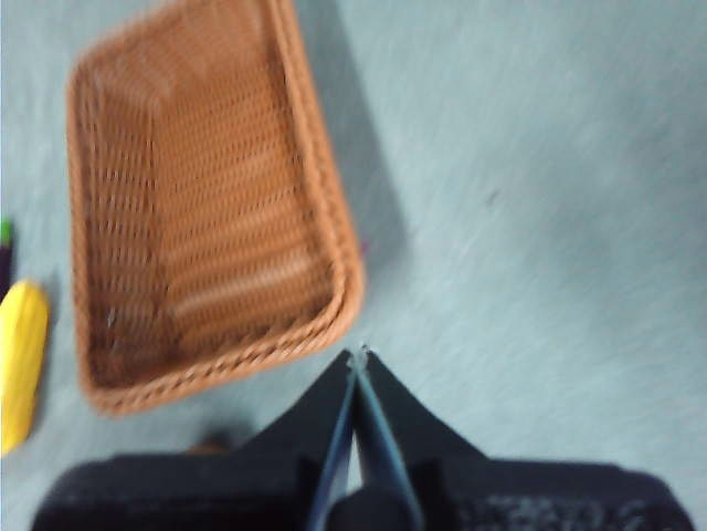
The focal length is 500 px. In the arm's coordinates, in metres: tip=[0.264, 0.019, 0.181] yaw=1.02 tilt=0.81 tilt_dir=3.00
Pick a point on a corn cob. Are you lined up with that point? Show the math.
Corn cob: pixel (20, 358)
Going straight down, the gripper lands at: (474, 409)
Offset right in the image ≈ -0.333 m
Offset up in the image ≈ 0.040 m
Image right, in the arm's axes = (cos(yaw), sin(yaw)) = (cos(1.02), sin(1.02)) = (0.523, 0.852)
Image up, in the arm's axes = (-sin(yaw), cos(yaw)) = (-0.852, 0.523)
Move = offset right * image right + offset up * image up = -0.333 * (0.523, 0.852) + 0.040 * (-0.852, 0.523) = (-0.208, -0.263) m
Goal = tip + move = (0.264, 0.019) + (-0.208, -0.263) = (0.056, -0.244) m
Distance to move = sqrt((-0.208)^2 + (-0.263)^2) = 0.335 m
Lined up (within 0.02 m)? 0.335 >= 0.02, so no
